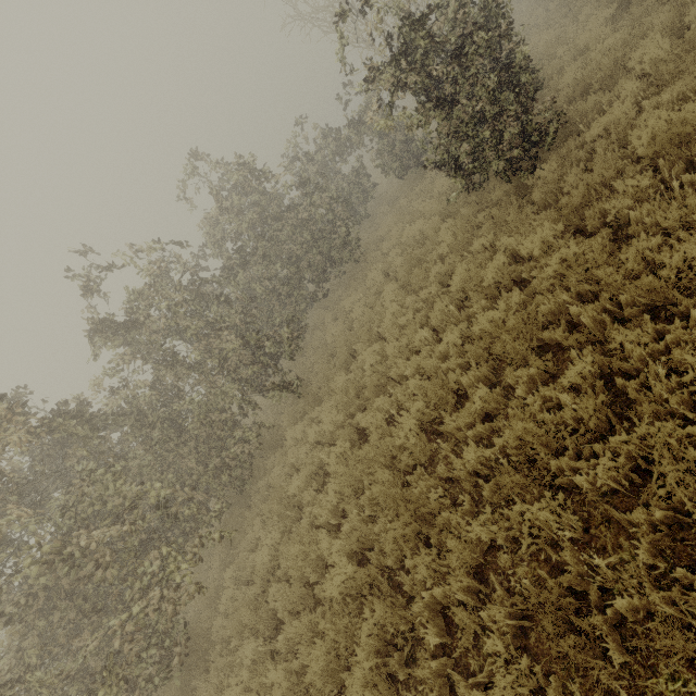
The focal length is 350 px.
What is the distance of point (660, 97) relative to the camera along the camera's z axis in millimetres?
5656

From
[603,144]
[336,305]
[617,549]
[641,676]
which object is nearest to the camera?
[641,676]

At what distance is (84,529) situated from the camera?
654cm

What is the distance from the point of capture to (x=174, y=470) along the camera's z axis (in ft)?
30.2

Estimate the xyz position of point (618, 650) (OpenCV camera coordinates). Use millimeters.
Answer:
(2184, 2448, 2812)

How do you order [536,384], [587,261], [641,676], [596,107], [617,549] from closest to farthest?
[641,676] → [617,549] → [536,384] → [587,261] → [596,107]

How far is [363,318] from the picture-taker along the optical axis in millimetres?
10016

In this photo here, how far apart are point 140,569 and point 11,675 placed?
3.21 meters

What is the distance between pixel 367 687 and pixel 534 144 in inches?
381

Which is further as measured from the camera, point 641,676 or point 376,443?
point 376,443

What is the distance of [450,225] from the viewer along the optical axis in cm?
909

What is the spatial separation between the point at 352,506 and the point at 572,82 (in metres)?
10.6

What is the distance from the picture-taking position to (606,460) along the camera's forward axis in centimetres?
340

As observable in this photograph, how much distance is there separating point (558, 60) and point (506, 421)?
33.9 feet

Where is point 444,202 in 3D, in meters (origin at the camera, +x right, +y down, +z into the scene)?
(2.84, -4.28, 10.27)

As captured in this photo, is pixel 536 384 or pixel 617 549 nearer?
pixel 617 549

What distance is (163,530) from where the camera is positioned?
8391mm

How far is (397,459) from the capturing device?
6219mm

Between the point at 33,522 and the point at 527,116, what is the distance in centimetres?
1163

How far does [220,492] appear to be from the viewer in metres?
9.89

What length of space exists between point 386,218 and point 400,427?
11.7m

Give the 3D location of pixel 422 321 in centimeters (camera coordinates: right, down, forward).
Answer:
(170, -61, 795)

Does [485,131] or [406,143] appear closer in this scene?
[485,131]
